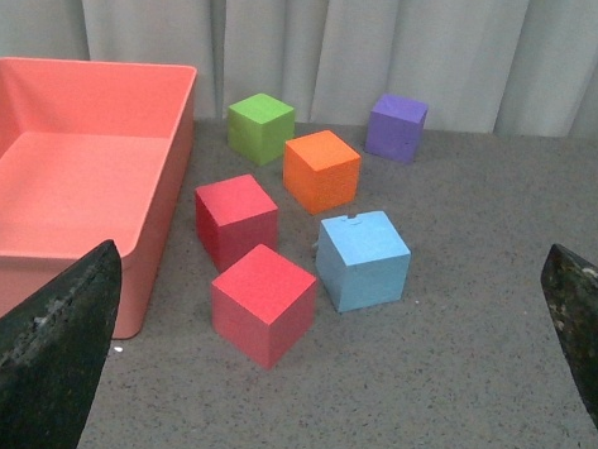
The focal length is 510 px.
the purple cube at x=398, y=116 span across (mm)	64
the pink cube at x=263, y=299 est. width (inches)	3.3
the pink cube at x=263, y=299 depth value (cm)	37.7
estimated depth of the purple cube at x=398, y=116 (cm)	62.4
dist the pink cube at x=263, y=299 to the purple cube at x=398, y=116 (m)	0.335
